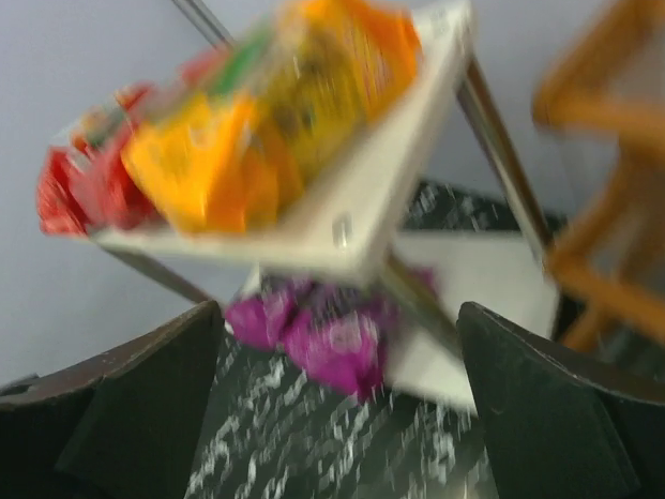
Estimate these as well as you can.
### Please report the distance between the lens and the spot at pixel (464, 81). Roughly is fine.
28cm

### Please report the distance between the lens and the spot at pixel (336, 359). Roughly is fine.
46cm

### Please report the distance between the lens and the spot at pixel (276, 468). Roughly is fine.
58cm

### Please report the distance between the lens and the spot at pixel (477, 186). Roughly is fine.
63cm

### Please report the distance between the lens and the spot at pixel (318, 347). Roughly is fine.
47cm

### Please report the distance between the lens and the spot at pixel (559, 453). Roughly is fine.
8cm

